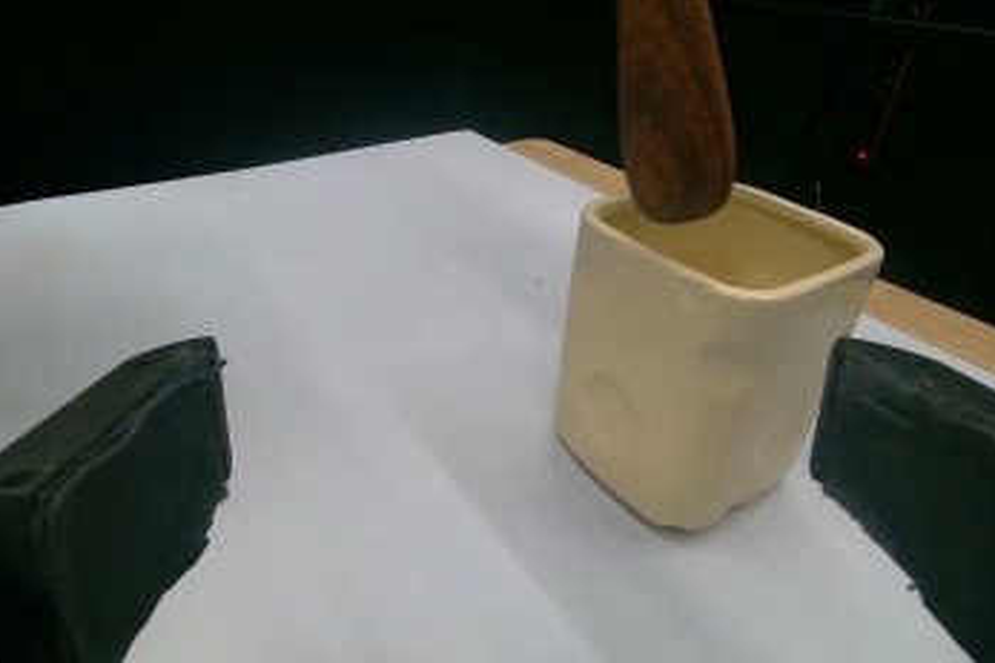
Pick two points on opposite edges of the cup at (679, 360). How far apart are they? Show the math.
Actual size ≈ 13.3 cm
Edges: (621, 500), (753, 188)
Size in pixels = sqrt((753 - 621)^2 + (500 - 188)^2) = 339 px
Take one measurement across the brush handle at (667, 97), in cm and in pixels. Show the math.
Actual size ≈ 2.9 cm
Edges: (621, 101), (726, 92)
Size in pixels = sqrt((726 - 621)^2 + (101 - 92)^2) = 105 px
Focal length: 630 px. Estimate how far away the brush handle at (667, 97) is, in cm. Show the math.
Depth = focal length * actual size / size in pixels = 630 * 2.9 / 105 = 17.4 cm
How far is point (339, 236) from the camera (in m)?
0.451
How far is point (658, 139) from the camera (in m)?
0.178
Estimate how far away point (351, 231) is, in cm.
45.7
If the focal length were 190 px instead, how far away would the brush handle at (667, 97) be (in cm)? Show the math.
Depth = focal length * actual size / size in pixels = 190 * 2.9 / 105 = 5.2 cm
